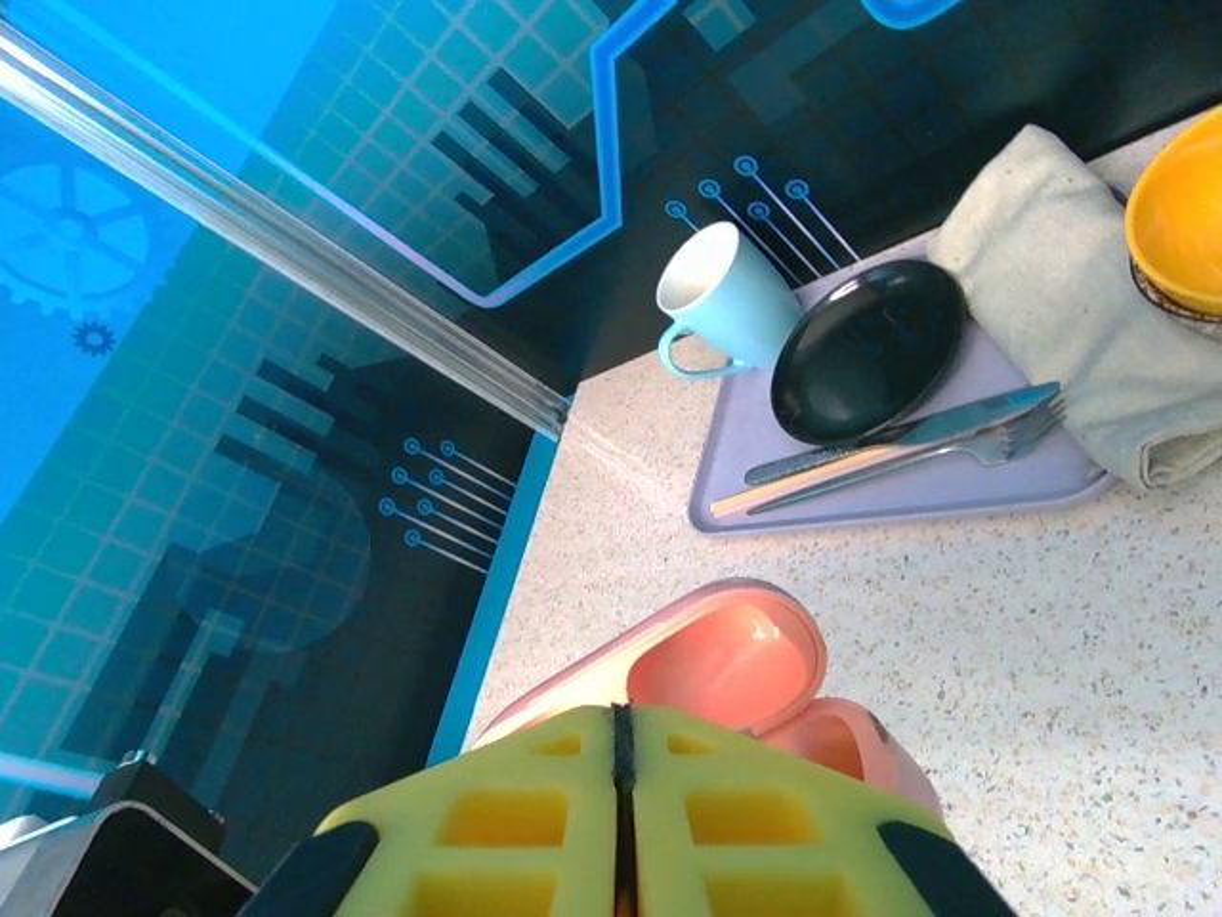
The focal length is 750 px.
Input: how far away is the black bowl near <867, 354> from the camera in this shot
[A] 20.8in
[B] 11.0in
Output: [A] 20.8in
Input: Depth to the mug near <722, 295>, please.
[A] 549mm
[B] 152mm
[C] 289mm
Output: [A] 549mm
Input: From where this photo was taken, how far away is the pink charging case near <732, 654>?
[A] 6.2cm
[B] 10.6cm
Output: [B] 10.6cm
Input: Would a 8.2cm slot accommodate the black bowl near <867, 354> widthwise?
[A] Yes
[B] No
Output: [B] No
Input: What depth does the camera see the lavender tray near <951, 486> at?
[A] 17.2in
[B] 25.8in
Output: [A] 17.2in
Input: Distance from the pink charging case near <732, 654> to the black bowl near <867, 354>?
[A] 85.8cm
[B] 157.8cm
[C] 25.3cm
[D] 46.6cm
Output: [D] 46.6cm
